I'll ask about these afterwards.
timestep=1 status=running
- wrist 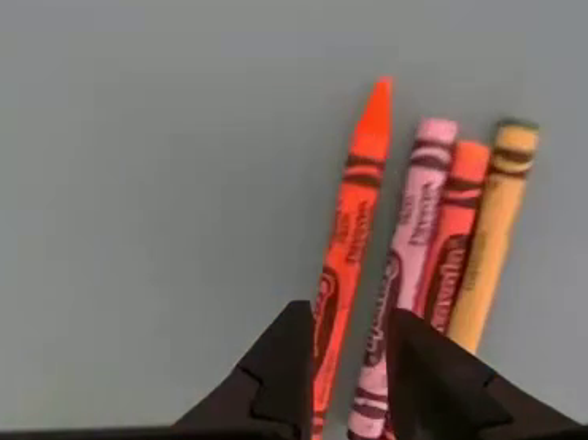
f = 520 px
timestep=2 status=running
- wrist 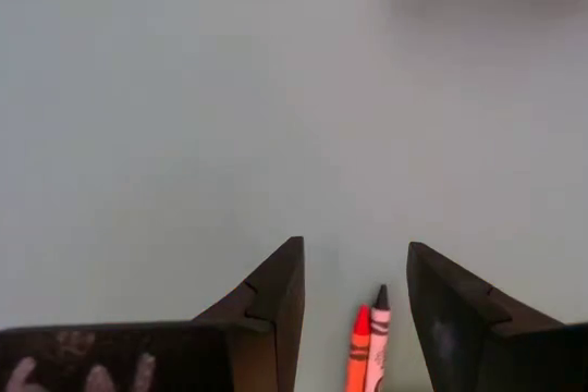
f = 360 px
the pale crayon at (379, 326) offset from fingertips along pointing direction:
3.4 centimetres
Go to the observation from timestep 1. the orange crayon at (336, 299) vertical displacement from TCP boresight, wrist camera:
0.2 centimetres up
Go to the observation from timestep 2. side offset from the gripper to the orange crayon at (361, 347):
0.5 centimetres to the right
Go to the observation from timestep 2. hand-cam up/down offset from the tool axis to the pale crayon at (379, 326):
5.5 centimetres down
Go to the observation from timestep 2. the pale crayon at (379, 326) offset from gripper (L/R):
1.4 centimetres to the right
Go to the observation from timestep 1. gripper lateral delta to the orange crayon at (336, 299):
0.3 centimetres to the left
